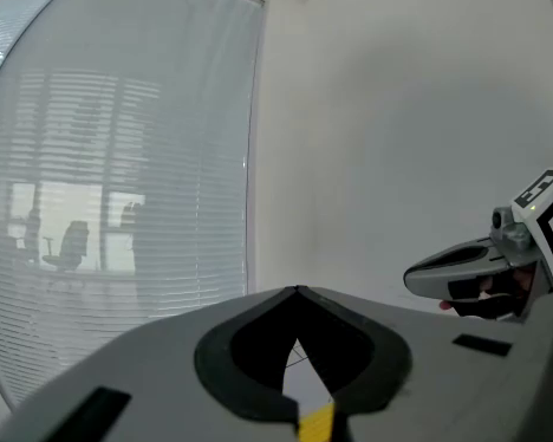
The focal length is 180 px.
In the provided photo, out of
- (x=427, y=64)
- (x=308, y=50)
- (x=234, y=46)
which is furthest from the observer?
(x=308, y=50)

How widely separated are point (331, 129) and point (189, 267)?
71.6 centimetres

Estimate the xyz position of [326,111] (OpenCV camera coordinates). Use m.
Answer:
(0.214, -0.473, 0.666)

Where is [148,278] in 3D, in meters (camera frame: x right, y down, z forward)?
(-0.352, 0.163, 0.434)

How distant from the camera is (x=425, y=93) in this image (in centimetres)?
32.9

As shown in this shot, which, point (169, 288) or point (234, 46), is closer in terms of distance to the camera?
point (169, 288)

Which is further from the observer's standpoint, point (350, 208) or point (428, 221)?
point (350, 208)

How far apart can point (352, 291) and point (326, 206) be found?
0.330 m

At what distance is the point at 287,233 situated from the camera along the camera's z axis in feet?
2.109

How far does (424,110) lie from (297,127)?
47.4 cm

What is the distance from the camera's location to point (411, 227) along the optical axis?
403mm

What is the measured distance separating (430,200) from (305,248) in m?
0.455

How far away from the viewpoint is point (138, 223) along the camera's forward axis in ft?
1.388

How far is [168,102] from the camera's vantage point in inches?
17.31

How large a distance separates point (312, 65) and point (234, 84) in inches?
20.32

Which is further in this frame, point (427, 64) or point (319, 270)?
point (319, 270)

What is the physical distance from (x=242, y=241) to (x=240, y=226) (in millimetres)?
50

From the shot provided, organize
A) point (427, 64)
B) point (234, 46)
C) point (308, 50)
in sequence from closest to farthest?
1. point (427, 64)
2. point (234, 46)
3. point (308, 50)

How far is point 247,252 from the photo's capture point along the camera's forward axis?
57.8 centimetres

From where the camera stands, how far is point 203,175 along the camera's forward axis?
511 mm

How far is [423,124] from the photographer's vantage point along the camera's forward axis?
354 mm

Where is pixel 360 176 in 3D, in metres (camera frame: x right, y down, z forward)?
(0.282, -0.145, 0.542)

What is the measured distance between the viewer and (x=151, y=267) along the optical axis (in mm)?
440
